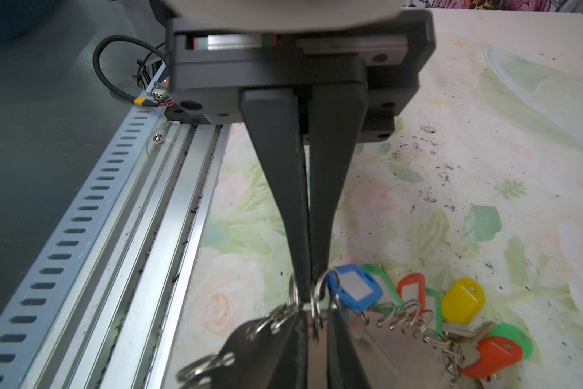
<question>Determine the left-right offset of the yellow tag at 463,300 from the fingertips.
a. left: 4 inches
b. right: 4 inches</question>
<answer>b. right: 4 inches</answer>
<question>How far away from the viewer does the yellow tag at 463,300 sit?
a. 1 inch
b. 2 inches
c. 4 inches
d. 7 inches</question>
<answer>d. 7 inches</answer>
